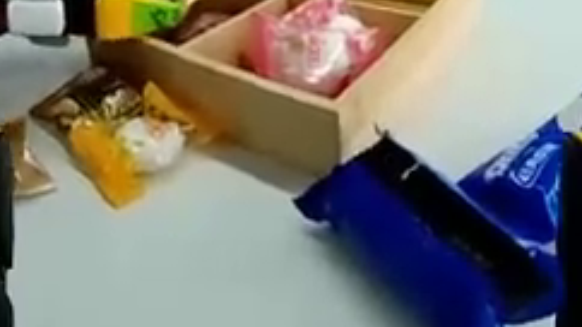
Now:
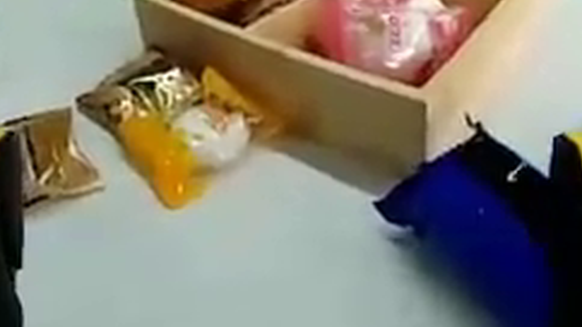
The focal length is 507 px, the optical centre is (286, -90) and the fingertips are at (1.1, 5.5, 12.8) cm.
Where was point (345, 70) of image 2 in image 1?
[269, 84]
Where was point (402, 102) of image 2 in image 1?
[319, 112]
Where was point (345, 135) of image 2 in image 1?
[268, 142]
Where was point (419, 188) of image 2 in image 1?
[332, 188]
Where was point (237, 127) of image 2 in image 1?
[172, 134]
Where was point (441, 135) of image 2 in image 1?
[352, 141]
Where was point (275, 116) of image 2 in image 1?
[207, 125]
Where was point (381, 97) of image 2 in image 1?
[300, 108]
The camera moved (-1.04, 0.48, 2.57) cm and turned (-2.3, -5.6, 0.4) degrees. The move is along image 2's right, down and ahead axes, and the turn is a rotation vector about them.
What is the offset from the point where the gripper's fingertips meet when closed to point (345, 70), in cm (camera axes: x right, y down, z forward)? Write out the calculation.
Match in image 1: (269, 84)
Lens distortion: too large to triangulate
Estimated depth: about 19.8 cm
Right of the camera: about 2.4 cm
Down from the camera: about 6.5 cm
From the fingertips = (right, down, depth) - fingertips = (2.4, 6.5, 19.8) - (1.1, 5.5, 12.8) = (1.3, 1.0, 7.0) cm
Between the fingers? no
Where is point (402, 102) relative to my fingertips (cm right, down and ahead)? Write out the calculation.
Match in image 1: (319, 112)
Lens distortion: too large to triangulate
Estimated depth: about 17.8 cm
Right of the camera: about 4.4 cm
Down from the camera: about 7.2 cm
From the fingertips = (right, down, depth) - fingertips = (4.4, 7.2, 17.8) - (1.1, 5.5, 12.8) = (3.3, 1.7, 5.0) cm
Between the fingers? no
